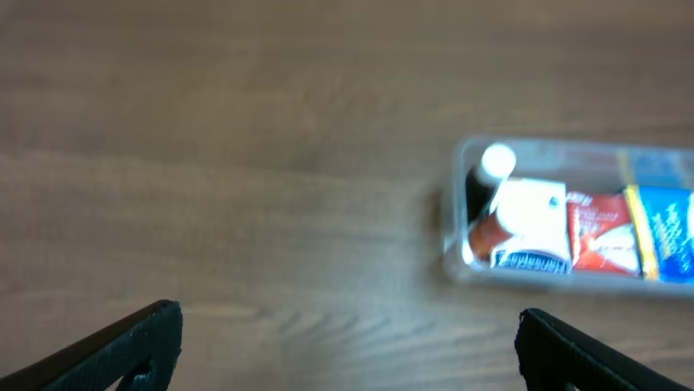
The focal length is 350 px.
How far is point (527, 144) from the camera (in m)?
0.337
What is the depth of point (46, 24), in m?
0.522
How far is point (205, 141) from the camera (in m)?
0.447
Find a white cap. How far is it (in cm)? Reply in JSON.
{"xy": [495, 167], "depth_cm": 31.1}
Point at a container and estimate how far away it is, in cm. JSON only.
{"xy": [599, 167], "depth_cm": 36.9}
